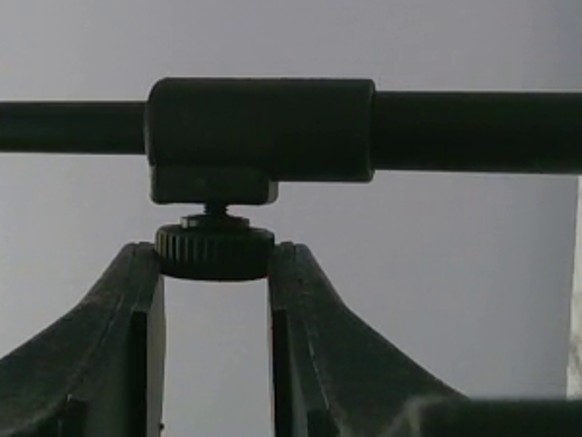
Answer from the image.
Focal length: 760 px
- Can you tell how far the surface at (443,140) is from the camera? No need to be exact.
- 0.12 metres
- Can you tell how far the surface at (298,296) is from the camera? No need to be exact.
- 0.11 metres
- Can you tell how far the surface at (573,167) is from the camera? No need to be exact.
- 0.13 metres
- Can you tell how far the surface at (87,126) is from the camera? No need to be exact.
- 0.14 metres
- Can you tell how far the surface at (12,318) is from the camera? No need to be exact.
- 0.69 metres
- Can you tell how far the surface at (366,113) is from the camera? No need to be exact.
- 0.12 metres
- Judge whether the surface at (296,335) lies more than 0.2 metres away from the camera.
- no
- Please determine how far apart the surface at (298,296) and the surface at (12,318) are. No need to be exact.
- 0.64 metres
